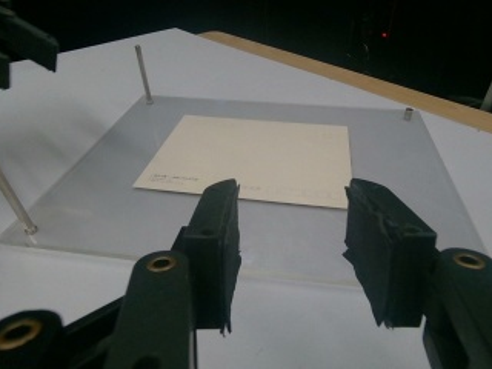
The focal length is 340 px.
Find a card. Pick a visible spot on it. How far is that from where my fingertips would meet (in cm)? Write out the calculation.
Where the fingertips would meet: at (290, 203), depth ≈ 11.2 cm
Card: at (254, 157), depth ≈ 31.9 cm
Ahead = object depth − fingertip depth = 31.9 − 11.2 = 20.7 cm
Right of the fingertips ≈ -1.8 cm
Down from the fingertips ≈ -3.2 cm
Total distance = √(ahead² + right² + down²) = √(20.7² + (-1.8)² + (-3.2)²) = 21.0 cm
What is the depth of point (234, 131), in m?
0.357
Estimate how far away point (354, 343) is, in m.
0.182
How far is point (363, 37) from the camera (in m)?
1.840
